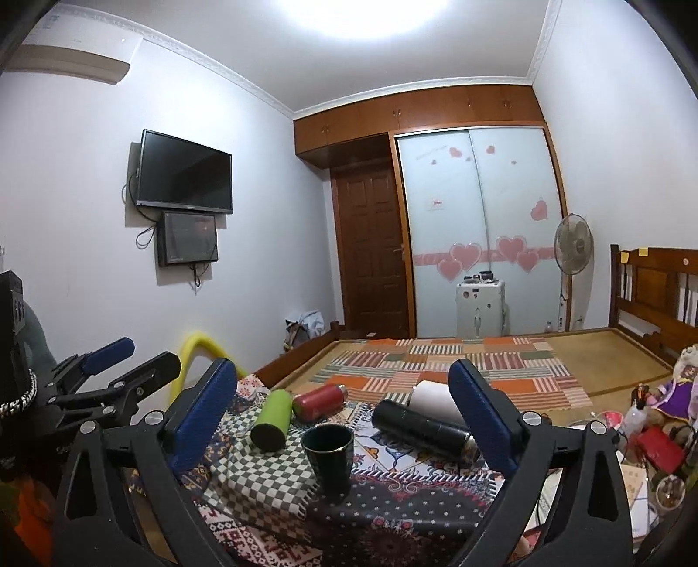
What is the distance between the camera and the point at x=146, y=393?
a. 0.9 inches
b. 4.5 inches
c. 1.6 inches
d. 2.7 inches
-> b
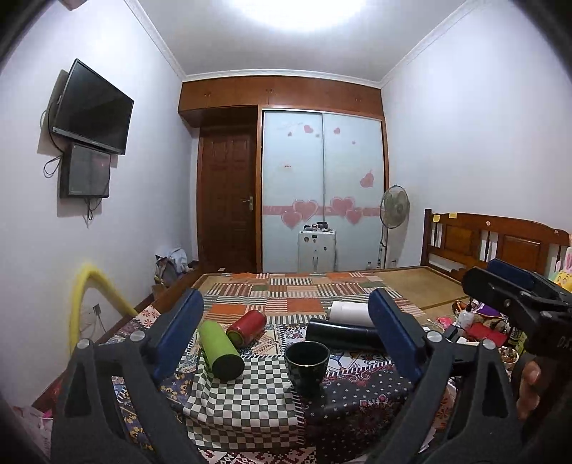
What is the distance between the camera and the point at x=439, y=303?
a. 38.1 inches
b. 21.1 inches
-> a
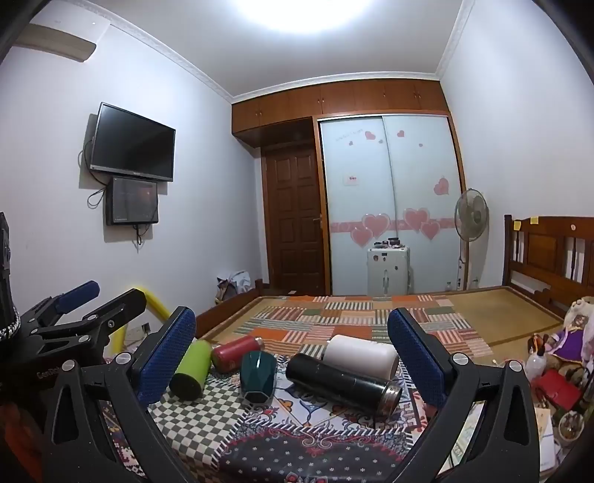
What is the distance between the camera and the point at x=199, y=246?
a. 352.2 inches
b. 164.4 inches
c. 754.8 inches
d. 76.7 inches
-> d
